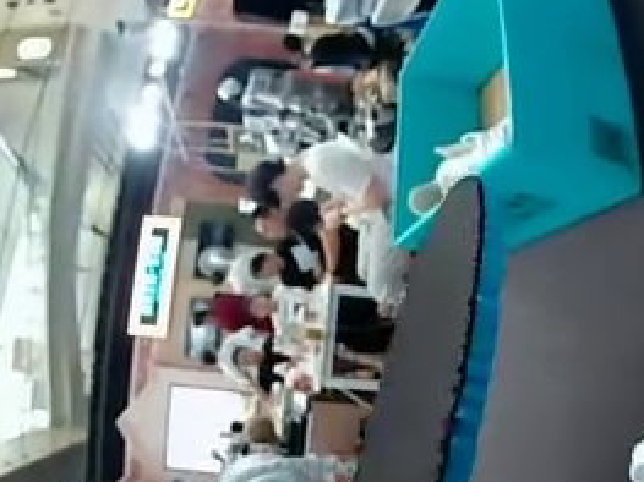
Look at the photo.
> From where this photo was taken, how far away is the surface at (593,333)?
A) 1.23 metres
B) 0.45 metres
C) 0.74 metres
B
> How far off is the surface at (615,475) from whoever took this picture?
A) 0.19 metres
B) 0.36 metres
B
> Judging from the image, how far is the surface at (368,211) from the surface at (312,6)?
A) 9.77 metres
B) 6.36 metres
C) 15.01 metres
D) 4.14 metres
D
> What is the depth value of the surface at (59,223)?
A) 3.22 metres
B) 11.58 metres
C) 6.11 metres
C
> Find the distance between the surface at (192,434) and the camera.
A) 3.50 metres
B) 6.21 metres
B
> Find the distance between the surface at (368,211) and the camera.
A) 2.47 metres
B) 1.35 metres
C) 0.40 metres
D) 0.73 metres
A
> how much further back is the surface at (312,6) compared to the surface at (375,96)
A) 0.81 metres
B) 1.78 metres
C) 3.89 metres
A
